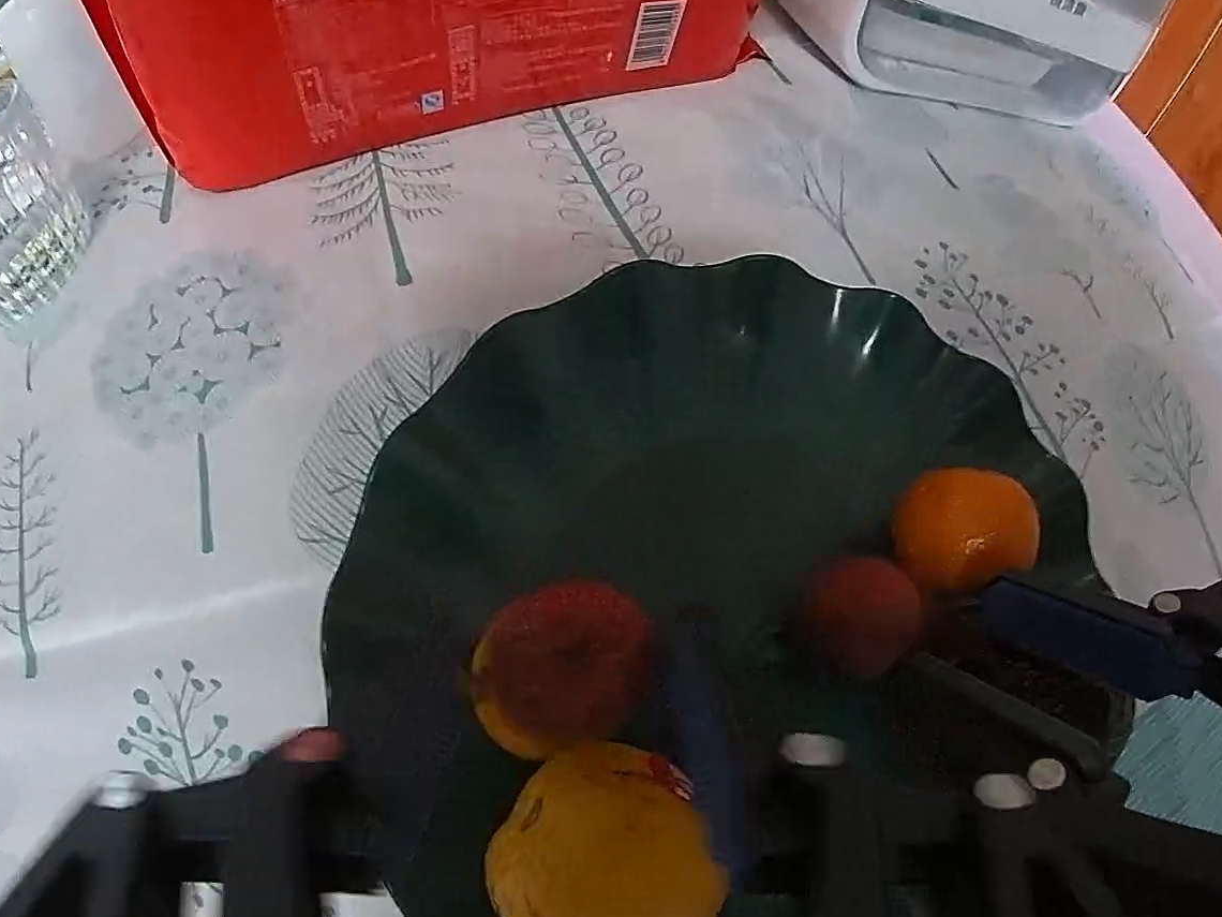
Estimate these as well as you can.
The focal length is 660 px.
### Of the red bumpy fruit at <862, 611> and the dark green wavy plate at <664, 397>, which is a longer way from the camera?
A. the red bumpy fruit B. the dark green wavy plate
B. the dark green wavy plate

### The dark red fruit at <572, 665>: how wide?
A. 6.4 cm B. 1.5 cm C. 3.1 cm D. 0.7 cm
C. 3.1 cm

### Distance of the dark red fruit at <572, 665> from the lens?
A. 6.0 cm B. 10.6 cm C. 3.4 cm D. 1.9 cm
B. 10.6 cm

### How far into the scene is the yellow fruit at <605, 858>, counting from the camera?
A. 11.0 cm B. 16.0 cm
A. 11.0 cm

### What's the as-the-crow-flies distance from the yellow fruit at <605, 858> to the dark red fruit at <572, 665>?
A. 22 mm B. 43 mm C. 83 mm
B. 43 mm

